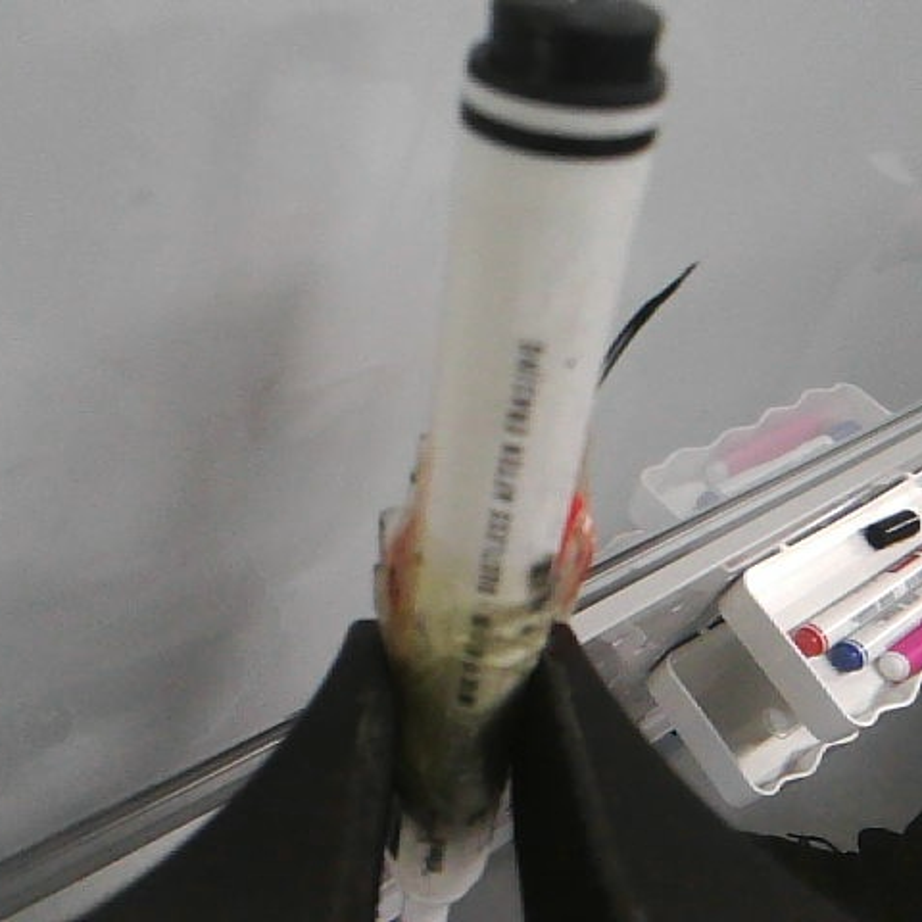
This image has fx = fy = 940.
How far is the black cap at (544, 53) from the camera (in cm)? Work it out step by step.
True size ~ 1.3 cm
Edges: (471, 53), (654, 53)
Size in pixels = 654 - 471 = 183 px
Distance = focal length * true size / size in pixels = 940 * 1.3 / 183 = 6.7 cm
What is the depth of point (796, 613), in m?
0.483
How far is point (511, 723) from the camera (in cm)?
10.2
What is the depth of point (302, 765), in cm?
8.1
